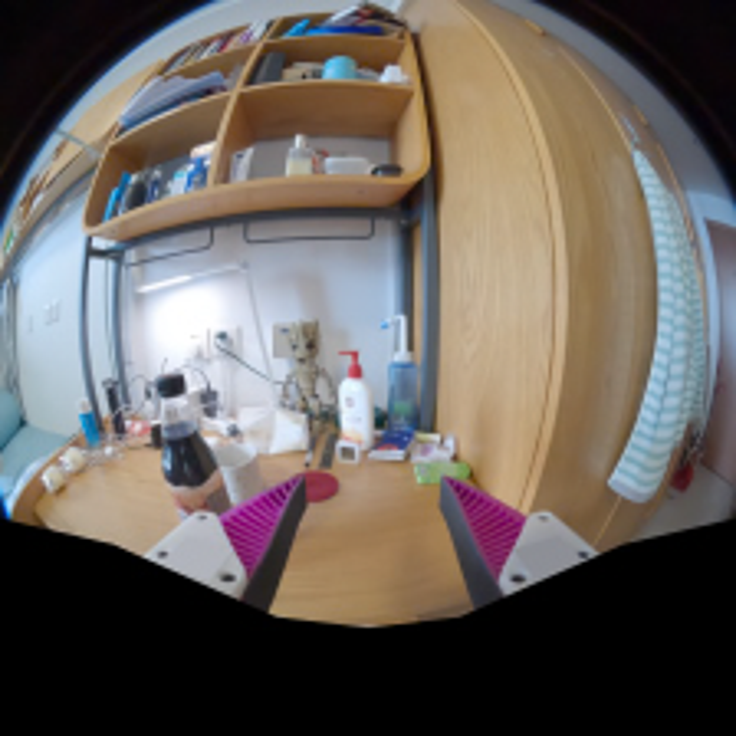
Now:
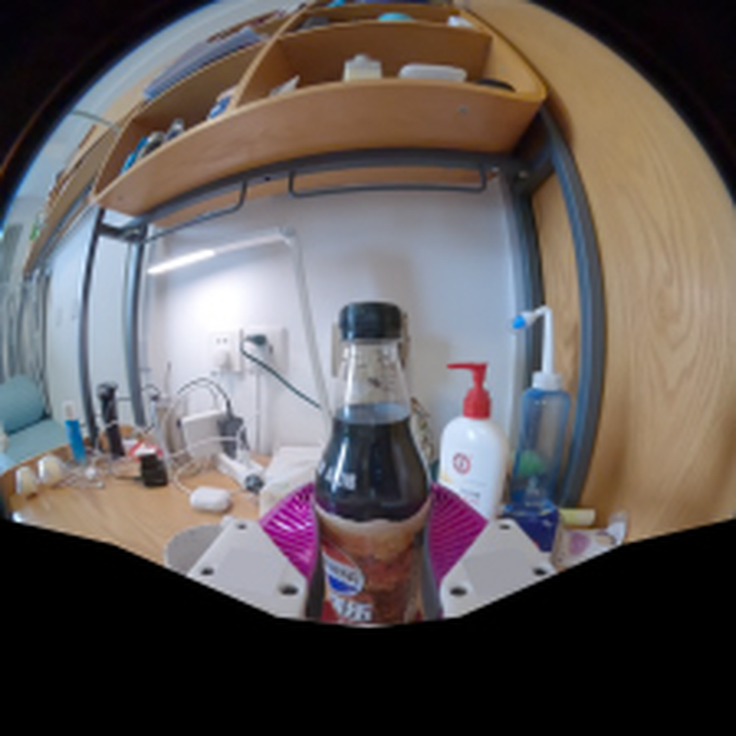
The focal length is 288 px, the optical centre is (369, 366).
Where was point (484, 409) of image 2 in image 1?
[359, 374]
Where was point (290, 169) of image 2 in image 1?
[245, 220]
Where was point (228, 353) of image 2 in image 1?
[199, 345]
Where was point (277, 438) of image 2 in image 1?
[237, 402]
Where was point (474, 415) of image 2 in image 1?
[354, 377]
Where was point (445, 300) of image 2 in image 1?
[345, 304]
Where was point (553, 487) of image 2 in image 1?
[415, 419]
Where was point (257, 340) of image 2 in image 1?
[221, 335]
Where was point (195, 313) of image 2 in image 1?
[171, 317]
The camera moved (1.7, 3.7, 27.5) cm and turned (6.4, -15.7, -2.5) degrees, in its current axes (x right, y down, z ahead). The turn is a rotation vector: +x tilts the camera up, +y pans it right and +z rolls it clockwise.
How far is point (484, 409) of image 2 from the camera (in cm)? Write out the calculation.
In image 1: (359, 374)
Lens distortion: too large to triangulate
Depth by eye: about 25.6 cm
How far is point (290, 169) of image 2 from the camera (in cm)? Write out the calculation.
In image 1: (245, 220)
Lens distortion: too large to triangulate
Depth by eye: about 35.6 cm
